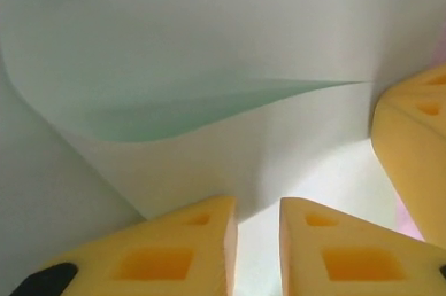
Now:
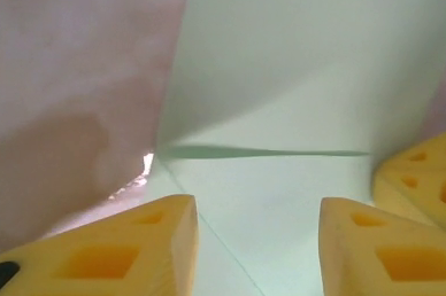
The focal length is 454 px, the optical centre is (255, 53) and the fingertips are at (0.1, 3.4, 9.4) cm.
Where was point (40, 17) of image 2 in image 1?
out of view
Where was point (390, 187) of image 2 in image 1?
[400, 116]
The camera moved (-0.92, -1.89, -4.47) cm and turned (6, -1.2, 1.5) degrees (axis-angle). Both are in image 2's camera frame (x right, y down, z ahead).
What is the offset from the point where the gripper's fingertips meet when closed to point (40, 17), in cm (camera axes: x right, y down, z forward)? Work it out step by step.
Same point in image 1: out of view, so can't triangulate
Depth by eye ≈ 8.4 cm
Right of the camera = (x - centre x) * depth / focal length = (40 - 255) * 8.4 / 454 = -4.0 cm
Down from the camera = (y - centre y) * depth / focal length = (17 - 53) * 8.4 / 454 = -0.7 cm
From the fingertips = (right, down, depth) - fingertips = (-4.0, -0.7, 8.4) - (0.1, 3.4, 9.4) = (-4.1, -4.1, -1.0) cm
Between the fingers? no
